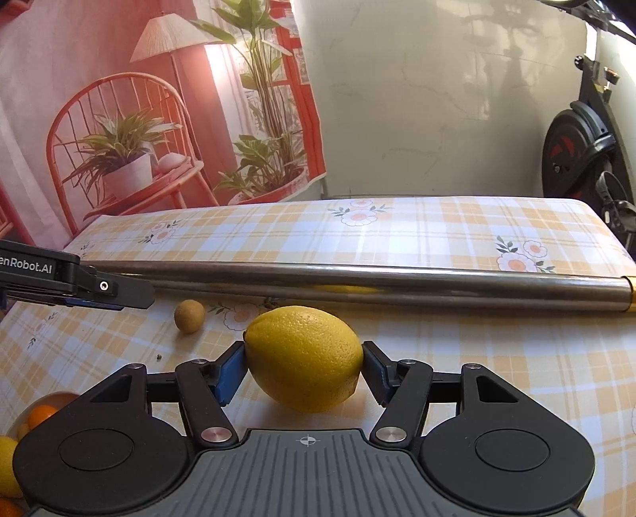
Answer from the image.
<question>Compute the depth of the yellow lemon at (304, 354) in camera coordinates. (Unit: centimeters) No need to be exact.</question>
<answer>11</answer>
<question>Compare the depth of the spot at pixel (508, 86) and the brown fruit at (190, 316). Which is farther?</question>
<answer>spot at pixel (508, 86)</answer>
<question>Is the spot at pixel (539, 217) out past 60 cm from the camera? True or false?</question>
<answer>False.</answer>
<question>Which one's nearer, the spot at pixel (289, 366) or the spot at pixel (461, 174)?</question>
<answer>spot at pixel (289, 366)</answer>
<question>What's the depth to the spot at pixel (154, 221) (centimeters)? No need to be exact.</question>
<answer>44</answer>
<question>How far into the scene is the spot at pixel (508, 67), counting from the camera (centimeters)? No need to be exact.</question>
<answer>74</answer>
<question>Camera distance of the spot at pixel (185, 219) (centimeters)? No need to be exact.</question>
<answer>41</answer>
